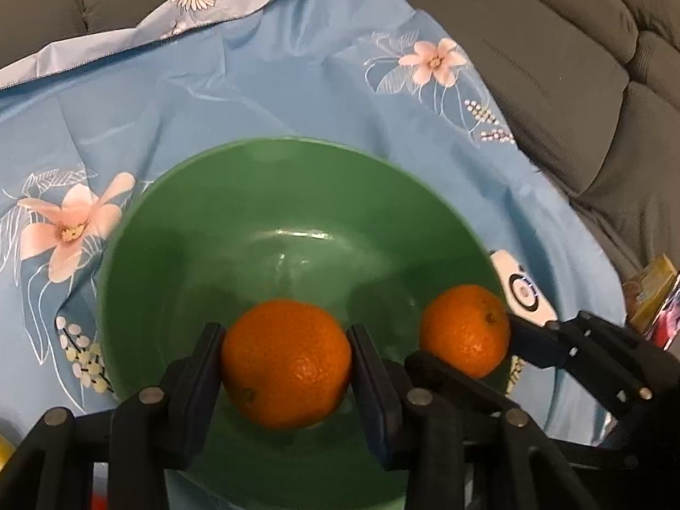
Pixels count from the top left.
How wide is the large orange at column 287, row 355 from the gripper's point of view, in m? It measures about 0.040m.
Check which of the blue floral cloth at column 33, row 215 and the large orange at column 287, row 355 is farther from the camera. Probably the blue floral cloth.
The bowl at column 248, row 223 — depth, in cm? Approximately 22.7cm.
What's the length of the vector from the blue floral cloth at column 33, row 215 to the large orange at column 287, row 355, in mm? The distance is about 217mm.
